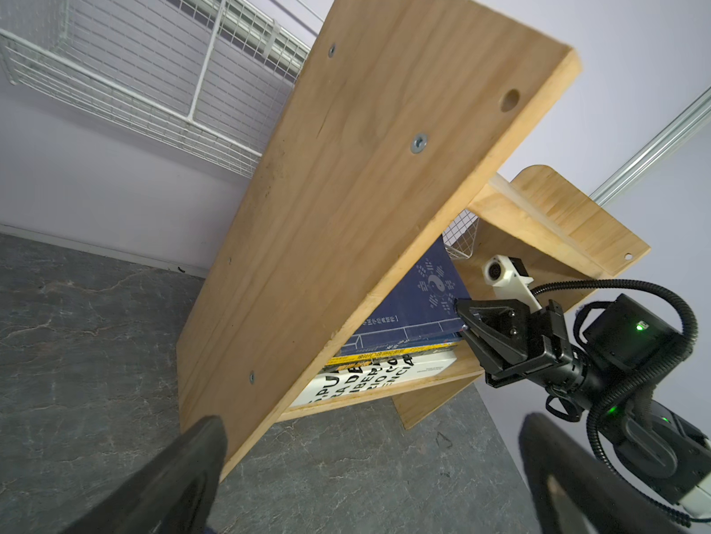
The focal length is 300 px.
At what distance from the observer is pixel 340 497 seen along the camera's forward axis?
17.35 inches

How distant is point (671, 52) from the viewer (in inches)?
21.07

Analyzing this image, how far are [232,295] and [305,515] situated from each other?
0.977 feet

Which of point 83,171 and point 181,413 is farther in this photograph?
point 83,171

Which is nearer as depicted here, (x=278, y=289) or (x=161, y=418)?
(x=278, y=289)

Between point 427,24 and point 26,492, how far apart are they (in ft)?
1.59

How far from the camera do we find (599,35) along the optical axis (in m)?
0.47

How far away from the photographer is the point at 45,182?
42.3cm

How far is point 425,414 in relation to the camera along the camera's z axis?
560mm

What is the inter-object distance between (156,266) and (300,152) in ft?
1.35

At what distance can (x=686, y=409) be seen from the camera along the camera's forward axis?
57.5 centimetres

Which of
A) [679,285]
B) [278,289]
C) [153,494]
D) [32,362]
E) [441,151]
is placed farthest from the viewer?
[679,285]

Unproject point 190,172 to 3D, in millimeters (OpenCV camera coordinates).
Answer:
(-252, -136, 469)

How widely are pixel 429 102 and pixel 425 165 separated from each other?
31 millimetres

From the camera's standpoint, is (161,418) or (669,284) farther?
(669,284)

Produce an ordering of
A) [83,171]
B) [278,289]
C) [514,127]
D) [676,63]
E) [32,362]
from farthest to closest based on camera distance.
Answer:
[676,63] → [83,171] → [32,362] → [278,289] → [514,127]

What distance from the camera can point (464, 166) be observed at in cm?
12.8

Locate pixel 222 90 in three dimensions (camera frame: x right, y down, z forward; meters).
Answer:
(-0.175, -0.219, 0.401)

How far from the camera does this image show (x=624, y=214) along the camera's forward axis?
0.72 meters

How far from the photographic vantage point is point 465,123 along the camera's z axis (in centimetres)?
13.0

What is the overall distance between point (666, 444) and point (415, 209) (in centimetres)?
34.0

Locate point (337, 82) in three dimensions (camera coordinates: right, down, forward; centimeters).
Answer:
(-1.2, -12.5, 21.7)

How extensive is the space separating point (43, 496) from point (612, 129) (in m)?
1.03
